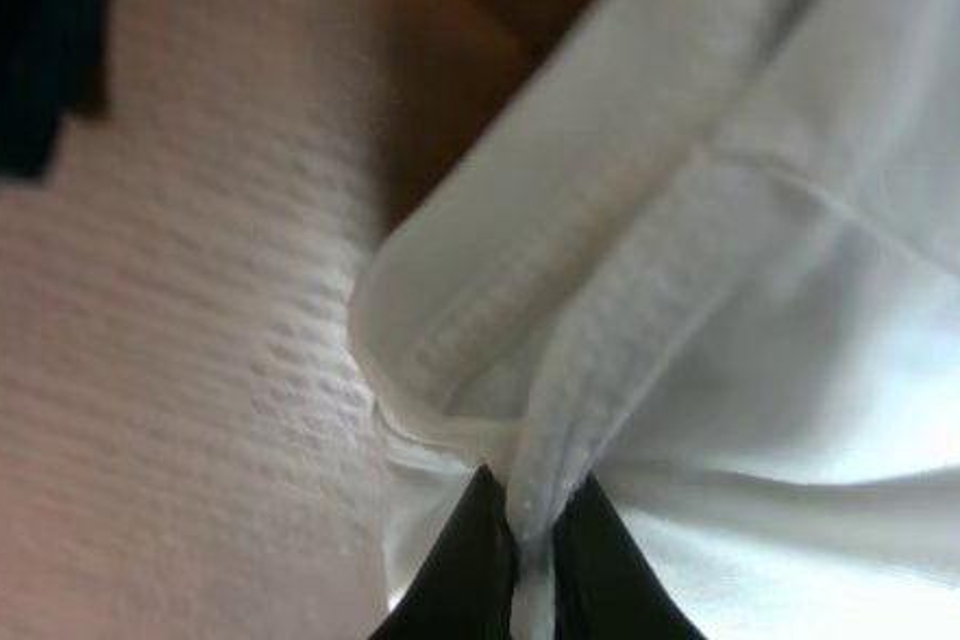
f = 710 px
The horizontal and vertical correction to target the white fabric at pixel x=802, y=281 is 3.7 cm to the right and 2.7 cm up.
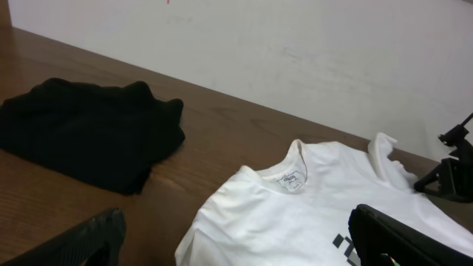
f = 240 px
The horizontal and vertical correction to target the white fabric at pixel x=271, y=220 is 4.2 cm to the right and 16.1 cm down.
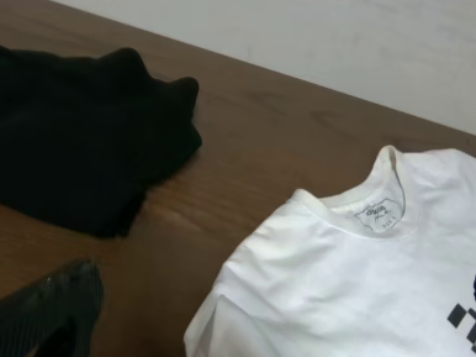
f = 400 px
The horizontal and vertical correction to target the white fabric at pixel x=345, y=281 is 4.3 cm to the right and 16.5 cm down.
